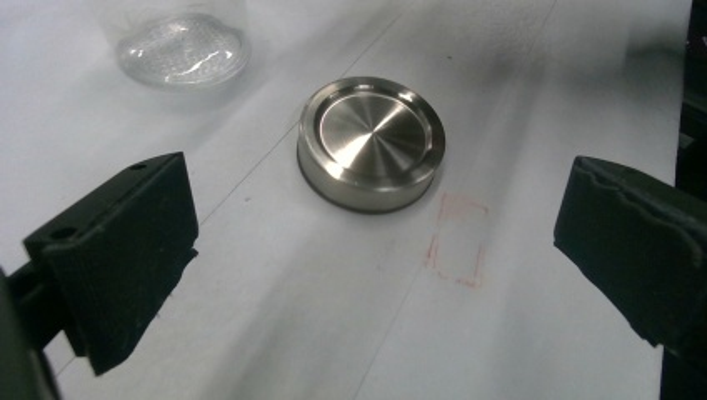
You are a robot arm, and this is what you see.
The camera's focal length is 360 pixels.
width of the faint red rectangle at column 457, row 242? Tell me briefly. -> My estimate is 2.3 centimeters.
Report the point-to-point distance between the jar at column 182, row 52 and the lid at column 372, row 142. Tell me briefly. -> Best guess: 13.0 centimeters.
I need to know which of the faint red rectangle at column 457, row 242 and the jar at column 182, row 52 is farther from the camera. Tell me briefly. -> That's the jar.
